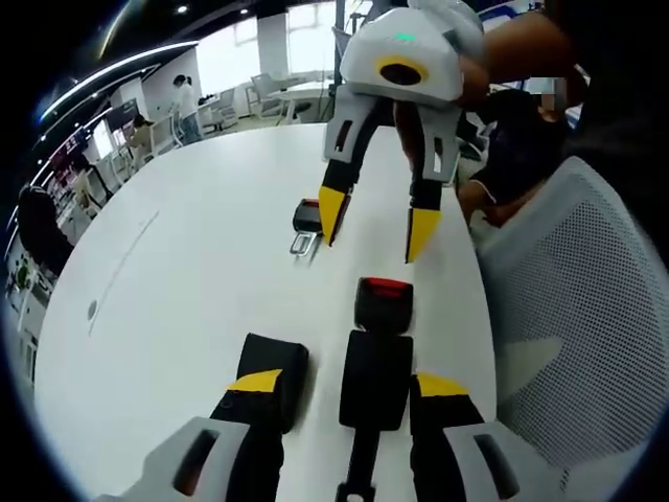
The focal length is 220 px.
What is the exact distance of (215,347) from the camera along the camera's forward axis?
185 mm

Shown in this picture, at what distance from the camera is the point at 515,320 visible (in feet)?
0.62

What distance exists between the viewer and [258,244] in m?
0.27

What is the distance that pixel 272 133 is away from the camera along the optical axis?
53.7cm

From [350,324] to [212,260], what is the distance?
19.2 cm

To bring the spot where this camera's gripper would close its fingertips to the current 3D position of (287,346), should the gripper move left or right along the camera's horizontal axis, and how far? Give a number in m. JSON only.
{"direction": "left", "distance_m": 0.048}

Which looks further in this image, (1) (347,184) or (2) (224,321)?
(2) (224,321)

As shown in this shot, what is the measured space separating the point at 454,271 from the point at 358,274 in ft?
0.38

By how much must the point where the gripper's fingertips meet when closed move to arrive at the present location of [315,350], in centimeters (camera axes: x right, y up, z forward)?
(-3.0, -1.8, 7.4)

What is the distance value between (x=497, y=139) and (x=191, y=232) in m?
1.18

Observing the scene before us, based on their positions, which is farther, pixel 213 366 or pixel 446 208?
pixel 446 208

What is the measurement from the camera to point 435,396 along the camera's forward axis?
0.250 feet

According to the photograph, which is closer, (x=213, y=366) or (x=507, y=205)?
(x=213, y=366)

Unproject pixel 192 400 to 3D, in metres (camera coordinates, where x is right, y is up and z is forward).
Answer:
(-0.148, -0.131, 0.150)

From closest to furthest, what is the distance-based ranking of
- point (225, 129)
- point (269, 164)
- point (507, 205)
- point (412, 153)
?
point (412, 153), point (269, 164), point (507, 205), point (225, 129)

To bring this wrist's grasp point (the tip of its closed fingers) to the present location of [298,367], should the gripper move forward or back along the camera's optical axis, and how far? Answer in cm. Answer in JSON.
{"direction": "forward", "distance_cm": 4.5}

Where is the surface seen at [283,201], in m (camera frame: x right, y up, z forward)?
(-0.092, 0.100, 0.319)

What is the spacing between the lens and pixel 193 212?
316mm

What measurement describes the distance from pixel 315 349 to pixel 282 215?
0.19 m

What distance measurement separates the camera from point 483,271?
25.3 cm

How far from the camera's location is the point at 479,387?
6.32 inches

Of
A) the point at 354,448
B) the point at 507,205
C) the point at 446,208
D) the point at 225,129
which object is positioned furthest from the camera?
the point at 225,129

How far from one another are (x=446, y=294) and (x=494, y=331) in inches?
3.47

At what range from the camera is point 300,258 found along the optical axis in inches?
9.92

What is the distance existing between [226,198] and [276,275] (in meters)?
0.21

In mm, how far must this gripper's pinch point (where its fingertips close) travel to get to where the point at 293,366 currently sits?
63

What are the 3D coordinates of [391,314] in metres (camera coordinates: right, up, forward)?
(0.040, -0.041, 0.183)
